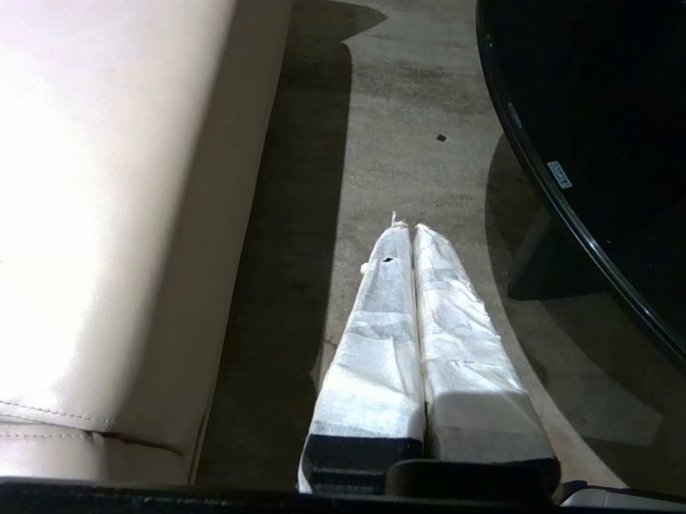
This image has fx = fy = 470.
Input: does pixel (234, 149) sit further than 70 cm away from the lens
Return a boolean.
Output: False
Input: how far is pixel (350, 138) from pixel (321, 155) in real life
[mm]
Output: Close to 74 mm.
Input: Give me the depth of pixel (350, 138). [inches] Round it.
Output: It's 37 in away.
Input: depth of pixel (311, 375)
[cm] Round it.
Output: Estimated at 71 cm.
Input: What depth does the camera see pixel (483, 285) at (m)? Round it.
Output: It's about 0.79 m away.
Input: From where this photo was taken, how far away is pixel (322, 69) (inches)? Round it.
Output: Roughly 40 in.
